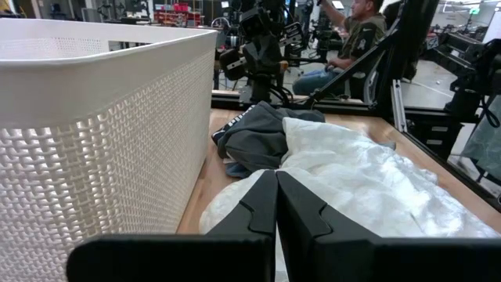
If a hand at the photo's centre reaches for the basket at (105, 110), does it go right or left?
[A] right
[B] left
[B] left

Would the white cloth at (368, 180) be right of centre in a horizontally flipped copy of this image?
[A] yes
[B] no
[B] no

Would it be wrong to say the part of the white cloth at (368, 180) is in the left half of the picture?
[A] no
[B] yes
[B] yes

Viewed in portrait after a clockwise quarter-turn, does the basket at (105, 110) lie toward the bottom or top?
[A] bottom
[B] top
[B] top

